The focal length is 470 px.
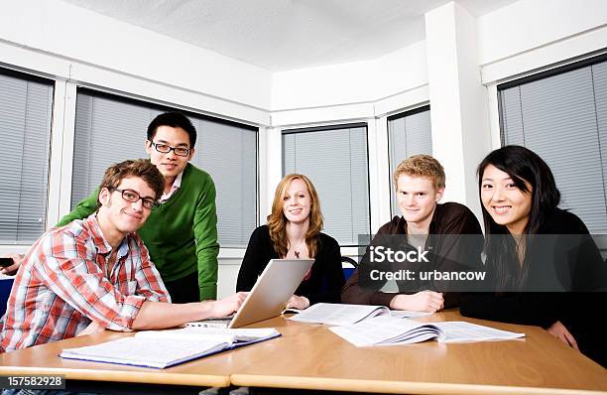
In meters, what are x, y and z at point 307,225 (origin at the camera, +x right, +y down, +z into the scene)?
(0.02, 0.14, 2.37)

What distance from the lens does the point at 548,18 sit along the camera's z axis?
9.73 ft

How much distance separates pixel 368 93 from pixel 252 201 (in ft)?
4.65

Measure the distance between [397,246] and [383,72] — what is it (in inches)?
91.5

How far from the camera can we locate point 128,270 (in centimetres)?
151

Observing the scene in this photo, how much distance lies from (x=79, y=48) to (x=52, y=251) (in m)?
2.41

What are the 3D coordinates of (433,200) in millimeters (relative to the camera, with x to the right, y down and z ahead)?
(572, 15, 2049)

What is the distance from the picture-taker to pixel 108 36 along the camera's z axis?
3297 millimetres

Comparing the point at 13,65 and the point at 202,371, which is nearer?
the point at 202,371

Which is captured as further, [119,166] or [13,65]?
[13,65]

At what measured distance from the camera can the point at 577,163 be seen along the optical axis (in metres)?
2.88

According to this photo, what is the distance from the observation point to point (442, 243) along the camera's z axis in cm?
194

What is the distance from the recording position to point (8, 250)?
280cm

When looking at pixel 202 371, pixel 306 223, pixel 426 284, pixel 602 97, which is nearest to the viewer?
pixel 202 371

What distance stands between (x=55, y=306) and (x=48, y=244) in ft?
0.59

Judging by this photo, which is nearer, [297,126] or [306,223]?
[306,223]

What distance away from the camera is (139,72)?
3.46 m

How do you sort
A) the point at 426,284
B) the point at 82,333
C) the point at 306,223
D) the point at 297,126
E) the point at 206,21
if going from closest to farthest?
1. the point at 82,333
2. the point at 426,284
3. the point at 306,223
4. the point at 206,21
5. the point at 297,126

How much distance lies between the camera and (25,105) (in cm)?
302

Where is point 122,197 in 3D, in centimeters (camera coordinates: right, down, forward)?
(-54, 0, 140)

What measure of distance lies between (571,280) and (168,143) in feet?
5.64

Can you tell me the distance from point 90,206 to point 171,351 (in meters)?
1.28

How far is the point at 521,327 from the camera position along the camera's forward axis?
1.32m
